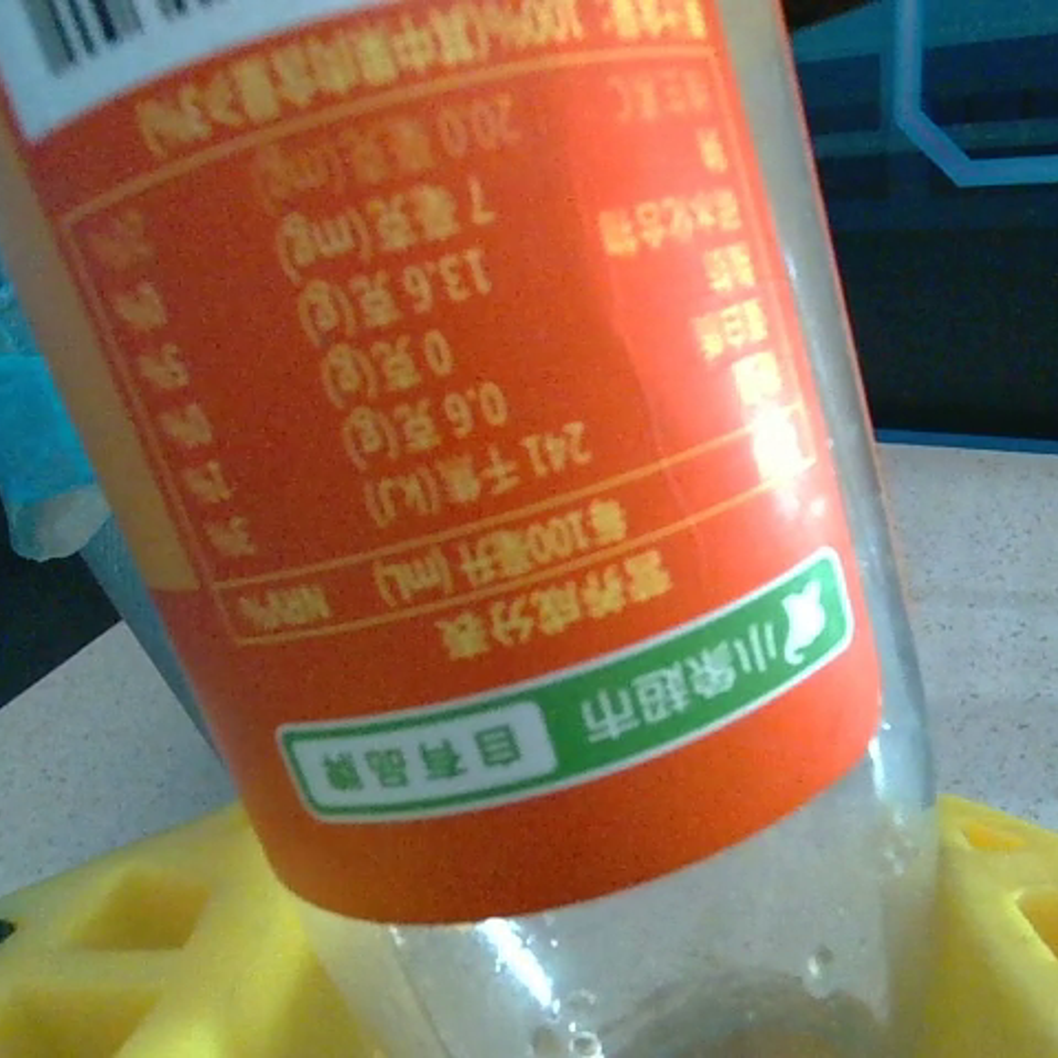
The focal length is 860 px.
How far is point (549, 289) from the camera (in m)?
0.050
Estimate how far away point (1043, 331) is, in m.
0.673
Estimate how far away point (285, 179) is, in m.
0.048
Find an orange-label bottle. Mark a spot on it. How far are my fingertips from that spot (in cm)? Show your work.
Where the fingertips would meet: pixel (628, 843), depth ≈ 9.3 cm
Orange-label bottle: pixel (408, 298), depth ≈ 4.9 cm
Ahead = object depth − fingertip depth = 4.9 − 9.3 = -4.4 cm
Right of the fingertips ≈ -1.3 cm
Down from the fingertips ≈ -4.7 cm
Total distance = √(ahead² + right² + down²) = √((-4.4)² + (-1.3)² + (-4.7)²) = 6.6 cm
